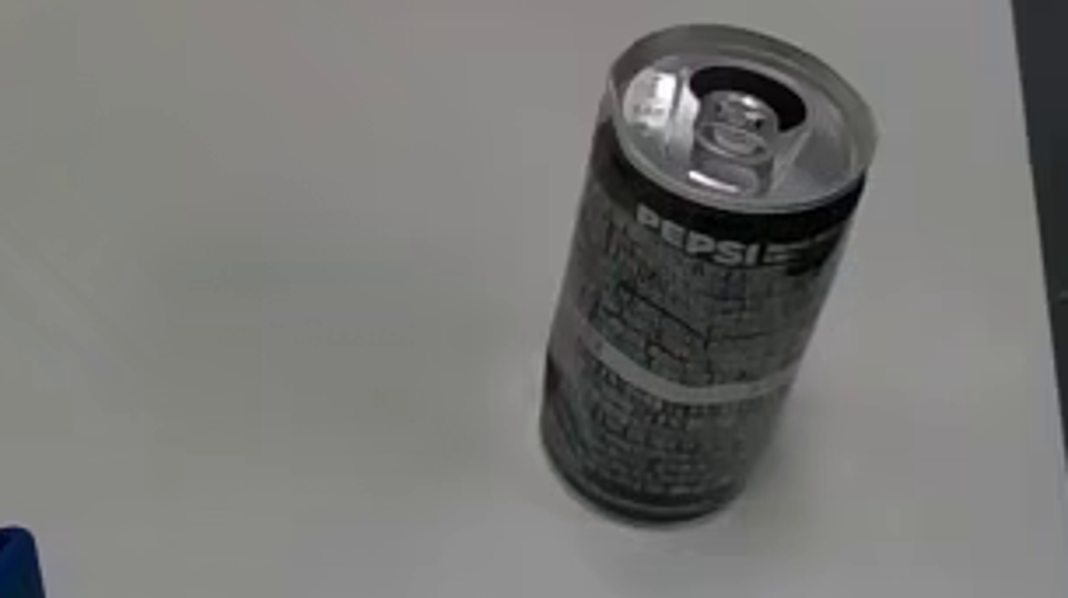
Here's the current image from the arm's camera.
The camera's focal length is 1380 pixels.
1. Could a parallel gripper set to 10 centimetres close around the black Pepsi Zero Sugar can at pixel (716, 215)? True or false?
True
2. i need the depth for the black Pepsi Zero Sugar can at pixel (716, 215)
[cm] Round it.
24 centimetres
